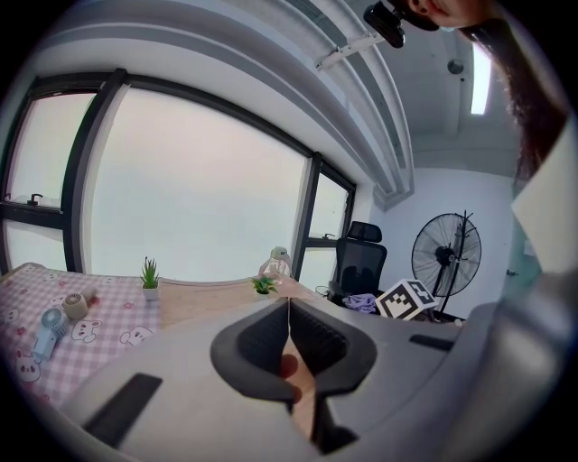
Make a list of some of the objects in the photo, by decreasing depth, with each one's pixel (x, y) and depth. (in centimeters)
- black office chair: [360, 261]; 116.5 cm
- purple cloth: [364, 303]; 98.4 cm
- green potted plant: [263, 285]; 48.3 cm

